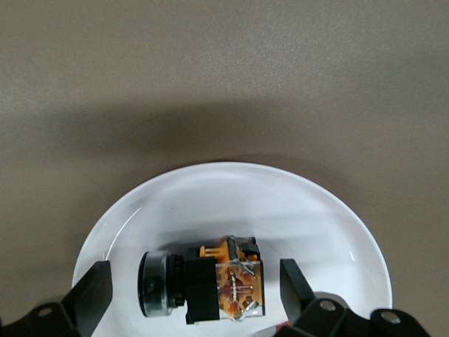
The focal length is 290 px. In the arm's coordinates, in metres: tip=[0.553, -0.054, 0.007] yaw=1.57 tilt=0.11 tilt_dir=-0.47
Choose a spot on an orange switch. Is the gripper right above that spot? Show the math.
Orange switch: pixel (206, 281)
Going straight down, the gripper lands at: (195, 264)
Offset right in the picture ~ 0.007 m
Offset up in the picture ~ -0.001 m
Picture right, in the arm's axes = (cos(yaw), sin(yaw)) = (cos(1.57), sin(1.57)) = (0.001, 1.000)
Picture up, in the arm's axes = (-sin(yaw), cos(yaw)) = (-1.000, 0.001)
Move = offset right * picture right + offset up * picture up = 0.007 * (0.001, 1.000) + (-0.001) * (-1.000, 0.001) = (0.001, 0.007) m
Target = tip + move = (0.553, -0.054) + (0.001, 0.007) = (0.554, -0.047) m
Length of the move = sqrt(0.001**2 + 0.007**2) = 0.007 m
Lined up (within 0.02 m)? 0.007 < 0.02, so yes
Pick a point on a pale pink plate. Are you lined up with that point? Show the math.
Pale pink plate: pixel (286, 205)
Going straight down, the gripper lands at: (195, 264)
Offset right in the picture ~ 0.052 m
Offset up in the picture ~ 0.033 m
Picture right, in the arm's axes = (cos(yaw), sin(yaw)) = (cos(1.57), sin(1.57)) = (0.001, 1.000)
Picture up, in the arm's axes = (-sin(yaw), cos(yaw)) = (-1.000, 0.001)
Move = offset right * picture right + offset up * picture up = 0.052 * (0.001, 1.000) + 0.033 * (-1.000, 0.001) = (-0.033, 0.052) m
Target = tip + move = (0.553, -0.054) + (-0.033, 0.052) = (0.520, -0.002) m
Length of the move = sqrt((-0.033)**2 + 0.052**2) = 0.062 m
Lined up (within 0.02 m)? 0.062 >= 0.02, so no
